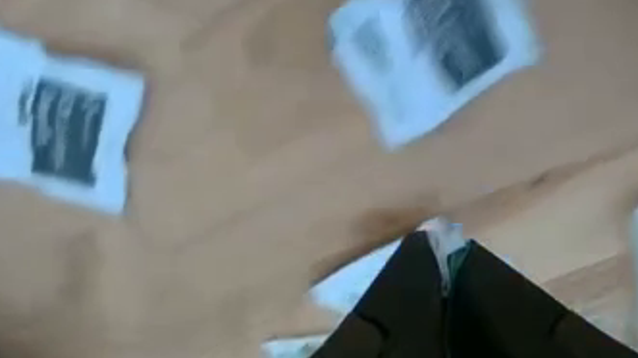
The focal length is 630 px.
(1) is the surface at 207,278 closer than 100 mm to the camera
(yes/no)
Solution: no
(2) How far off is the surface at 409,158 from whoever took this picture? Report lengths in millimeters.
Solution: 198
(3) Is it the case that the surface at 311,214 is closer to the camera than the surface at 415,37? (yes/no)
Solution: no
